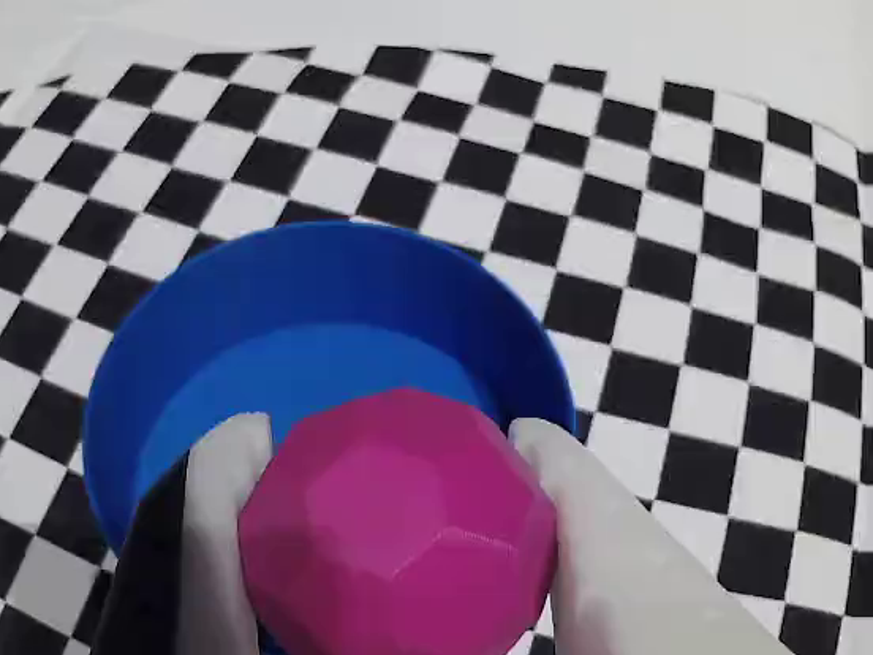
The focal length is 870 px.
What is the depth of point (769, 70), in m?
0.303
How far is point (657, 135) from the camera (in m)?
0.279
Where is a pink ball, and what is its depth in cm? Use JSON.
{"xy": [396, 526], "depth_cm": 8.3}
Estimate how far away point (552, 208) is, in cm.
25.6
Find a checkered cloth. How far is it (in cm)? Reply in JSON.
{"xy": [677, 225], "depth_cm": 25.5}
